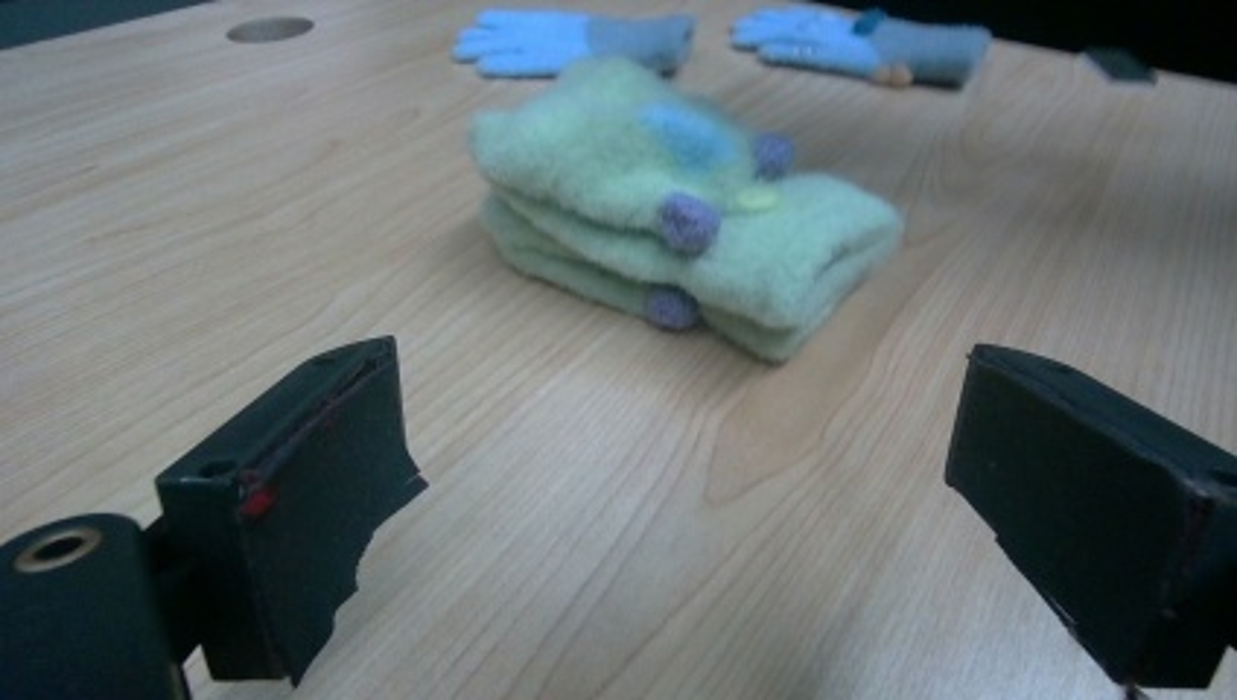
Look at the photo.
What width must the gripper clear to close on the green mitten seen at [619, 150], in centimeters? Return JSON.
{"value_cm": 6.9}
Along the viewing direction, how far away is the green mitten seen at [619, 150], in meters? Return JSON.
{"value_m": 0.167}
